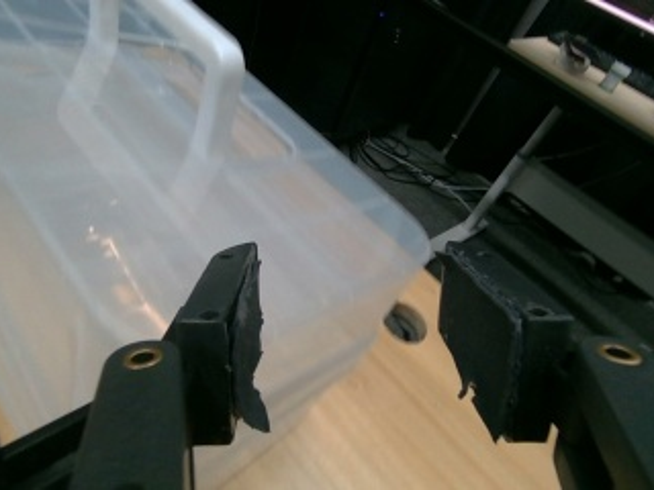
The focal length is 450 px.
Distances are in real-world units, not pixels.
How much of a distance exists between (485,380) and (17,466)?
0.246 feet

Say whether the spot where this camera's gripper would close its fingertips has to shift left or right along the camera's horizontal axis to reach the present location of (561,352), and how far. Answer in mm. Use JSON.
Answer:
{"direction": "right", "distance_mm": 32}

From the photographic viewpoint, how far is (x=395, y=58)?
168.5 centimetres

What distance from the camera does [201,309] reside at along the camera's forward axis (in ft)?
0.25

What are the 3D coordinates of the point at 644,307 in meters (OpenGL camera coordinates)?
(1.320, -0.259, -1.873)

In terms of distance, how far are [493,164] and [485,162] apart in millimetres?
38

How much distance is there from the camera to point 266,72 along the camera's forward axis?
1.54 m

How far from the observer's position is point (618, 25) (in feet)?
4.44

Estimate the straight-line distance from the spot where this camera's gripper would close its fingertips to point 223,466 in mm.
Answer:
228

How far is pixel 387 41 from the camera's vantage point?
5.104ft

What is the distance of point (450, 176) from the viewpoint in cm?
208.2

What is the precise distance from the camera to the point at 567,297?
68.87 inches

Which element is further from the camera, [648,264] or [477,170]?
[477,170]

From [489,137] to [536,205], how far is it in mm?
528

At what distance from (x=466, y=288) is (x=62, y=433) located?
0.240 feet

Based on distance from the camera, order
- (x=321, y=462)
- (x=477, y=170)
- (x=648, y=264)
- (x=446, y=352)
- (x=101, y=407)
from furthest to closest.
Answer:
(x=477, y=170) → (x=648, y=264) → (x=446, y=352) → (x=321, y=462) → (x=101, y=407)

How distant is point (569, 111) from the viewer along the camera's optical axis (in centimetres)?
94.4

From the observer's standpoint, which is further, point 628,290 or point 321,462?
point 628,290

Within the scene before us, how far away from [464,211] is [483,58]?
0.96m

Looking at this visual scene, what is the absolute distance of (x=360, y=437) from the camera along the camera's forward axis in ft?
1.11

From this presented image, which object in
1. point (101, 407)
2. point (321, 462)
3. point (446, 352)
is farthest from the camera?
point (446, 352)

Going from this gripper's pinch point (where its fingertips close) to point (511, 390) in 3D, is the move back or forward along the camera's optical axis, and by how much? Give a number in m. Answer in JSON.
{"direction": "back", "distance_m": 0.038}

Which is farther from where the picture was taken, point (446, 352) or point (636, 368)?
point (446, 352)

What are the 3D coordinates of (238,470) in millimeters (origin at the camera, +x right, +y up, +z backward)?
(-59, -151, -294)

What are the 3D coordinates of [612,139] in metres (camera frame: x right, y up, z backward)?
(0.575, 0.213, -0.909)

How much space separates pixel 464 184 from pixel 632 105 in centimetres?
102.2

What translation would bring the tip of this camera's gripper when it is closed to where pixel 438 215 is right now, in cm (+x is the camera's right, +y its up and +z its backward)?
(44.9, 12.8, -171.8)
